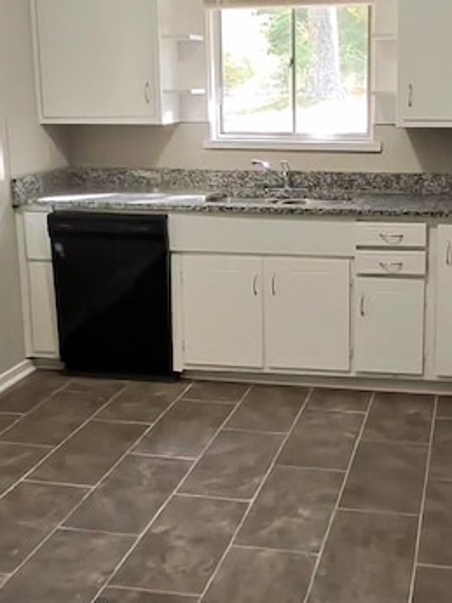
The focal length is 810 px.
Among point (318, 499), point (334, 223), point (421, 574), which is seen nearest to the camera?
point (421, 574)

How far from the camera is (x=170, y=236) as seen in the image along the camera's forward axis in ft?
13.2

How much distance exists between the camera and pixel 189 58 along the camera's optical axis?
174 inches

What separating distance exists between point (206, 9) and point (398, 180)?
140 centimetres

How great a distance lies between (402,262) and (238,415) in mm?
1037

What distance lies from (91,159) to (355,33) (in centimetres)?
164

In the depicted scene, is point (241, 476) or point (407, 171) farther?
point (407, 171)

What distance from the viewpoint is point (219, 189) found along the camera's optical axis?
4486 millimetres

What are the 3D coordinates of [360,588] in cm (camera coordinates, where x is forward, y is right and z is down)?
(245, 41, 85)

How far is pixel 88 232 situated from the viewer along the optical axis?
4.10m

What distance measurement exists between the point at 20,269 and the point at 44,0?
1.37 meters

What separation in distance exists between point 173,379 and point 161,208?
878 mm

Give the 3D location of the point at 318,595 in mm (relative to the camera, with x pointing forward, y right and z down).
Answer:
(2433, 279, 861)

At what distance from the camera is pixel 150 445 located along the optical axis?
3492 mm

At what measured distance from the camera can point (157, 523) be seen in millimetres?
2883

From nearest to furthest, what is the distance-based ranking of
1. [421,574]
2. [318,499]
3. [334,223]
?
[421,574] < [318,499] < [334,223]

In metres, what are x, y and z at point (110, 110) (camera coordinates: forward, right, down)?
(4.25, -0.59, -1.00)

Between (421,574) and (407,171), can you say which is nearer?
(421,574)

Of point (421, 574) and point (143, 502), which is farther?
point (143, 502)

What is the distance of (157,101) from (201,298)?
3.44 feet

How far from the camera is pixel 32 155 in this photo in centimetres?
431

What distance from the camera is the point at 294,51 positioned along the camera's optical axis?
14.0 feet

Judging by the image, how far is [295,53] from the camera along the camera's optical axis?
4.27m
